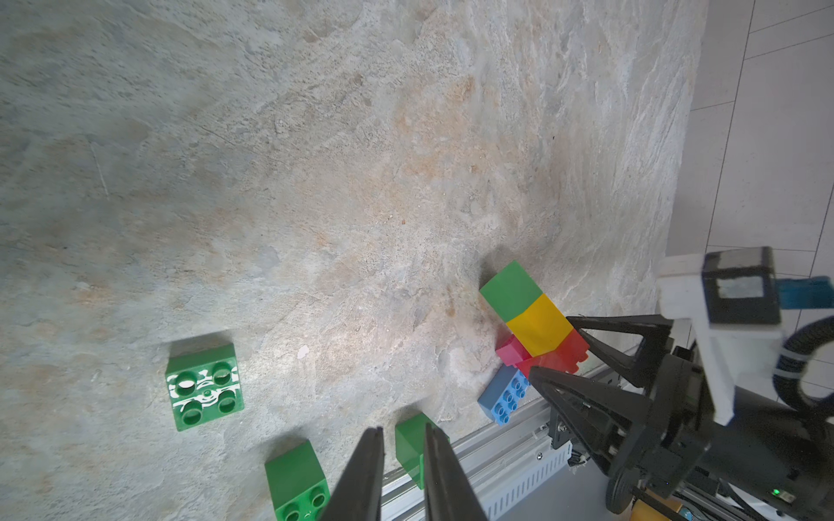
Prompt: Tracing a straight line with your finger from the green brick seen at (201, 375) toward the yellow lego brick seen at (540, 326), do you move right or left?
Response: right

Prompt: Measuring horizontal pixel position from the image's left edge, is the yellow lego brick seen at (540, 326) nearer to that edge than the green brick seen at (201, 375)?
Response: no

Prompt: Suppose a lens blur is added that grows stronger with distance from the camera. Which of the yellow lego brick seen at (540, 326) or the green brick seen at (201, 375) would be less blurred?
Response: the green brick

